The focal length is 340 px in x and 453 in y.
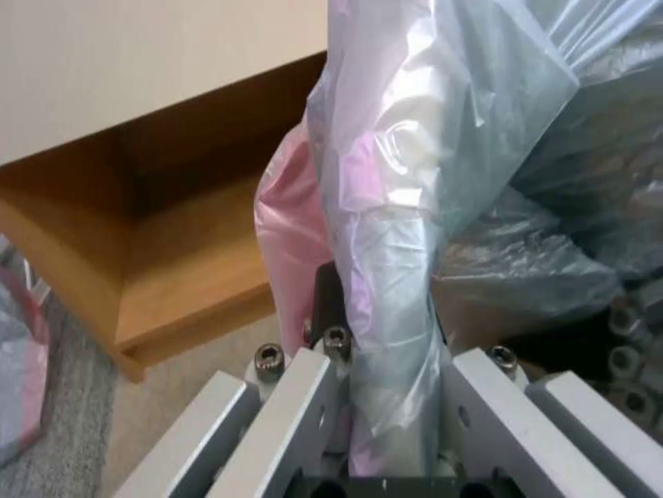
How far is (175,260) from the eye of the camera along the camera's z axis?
511 mm

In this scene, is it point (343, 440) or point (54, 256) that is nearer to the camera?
point (343, 440)

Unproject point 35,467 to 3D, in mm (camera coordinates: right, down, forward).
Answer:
(-388, 215, 445)

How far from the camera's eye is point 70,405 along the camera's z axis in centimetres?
48.7

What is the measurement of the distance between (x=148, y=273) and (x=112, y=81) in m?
0.276

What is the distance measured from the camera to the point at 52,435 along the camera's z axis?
465mm

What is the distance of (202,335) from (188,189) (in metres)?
0.211

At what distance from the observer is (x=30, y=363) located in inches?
18.18

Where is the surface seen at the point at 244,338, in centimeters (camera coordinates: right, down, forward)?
(-12.8, 9.9, 50.4)

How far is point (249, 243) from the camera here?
0.509 meters

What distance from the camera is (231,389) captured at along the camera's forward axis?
3.30 inches

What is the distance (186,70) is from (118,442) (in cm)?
37.9

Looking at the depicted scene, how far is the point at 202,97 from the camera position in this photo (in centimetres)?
60.9

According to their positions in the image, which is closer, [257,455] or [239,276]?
[257,455]

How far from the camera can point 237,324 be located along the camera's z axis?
19.96 inches

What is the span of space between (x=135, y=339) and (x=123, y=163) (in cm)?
27.1

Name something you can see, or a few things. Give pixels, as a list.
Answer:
- garbage bag (387, 276)

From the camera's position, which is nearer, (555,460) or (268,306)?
(555,460)
